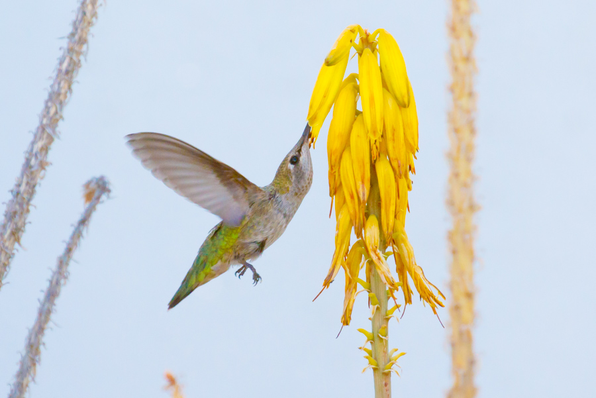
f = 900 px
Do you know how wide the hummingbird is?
Probably around 8cm.

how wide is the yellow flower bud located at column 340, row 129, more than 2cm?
no

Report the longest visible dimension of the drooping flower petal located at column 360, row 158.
About 3cm.

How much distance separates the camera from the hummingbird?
Depth: 40cm.

